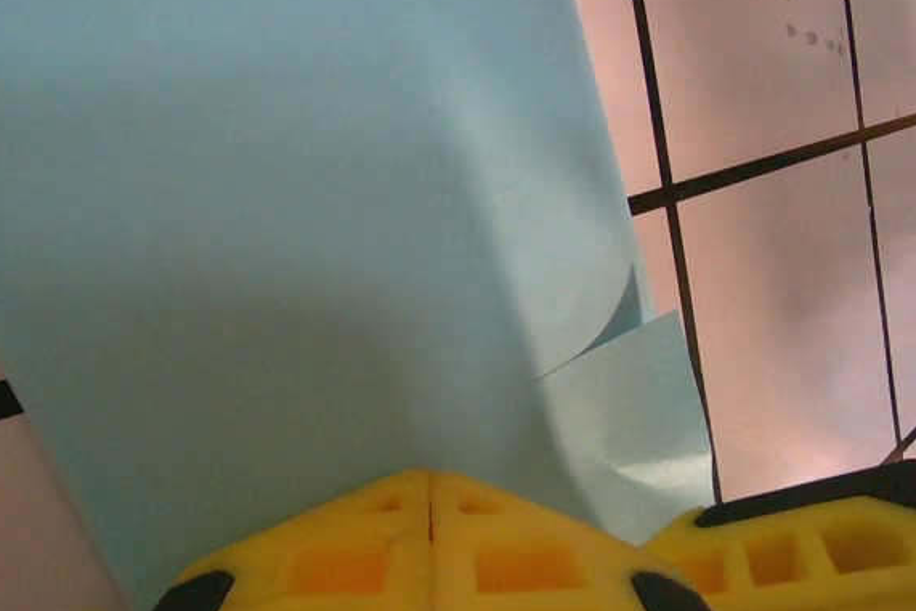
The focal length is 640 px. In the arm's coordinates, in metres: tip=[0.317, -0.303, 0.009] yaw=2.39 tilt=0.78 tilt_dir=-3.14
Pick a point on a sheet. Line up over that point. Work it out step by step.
Sheet: pixel (254, 206)
Spot straight below the gripper: (412, 501)
Offset right in the picture ≈ -0.026 m
Offset up in the picture ≈ 0.043 m
Picture right, in the arm's axes = (cos(yaw), sin(yaw)) = (cos(2.39), sin(2.39)) = (-0.731, 0.683)
Picture up, in the arm's axes = (-sin(yaw), cos(yaw)) = (-0.683, -0.731)
Move = offset right × picture right + offset up × picture up = -0.026 × (-0.731, 0.683) + 0.043 × (-0.683, -0.731) = (-0.010, -0.049) m
Target = tip + move = (0.317, -0.303) + (-0.010, -0.049) = (0.307, -0.352) m
Distance to move = √((-0.010)² + (-0.049)²) = 0.050 m
Lined up before the move (within 0.02 m)? 0.050 ≥ 0.02, so no
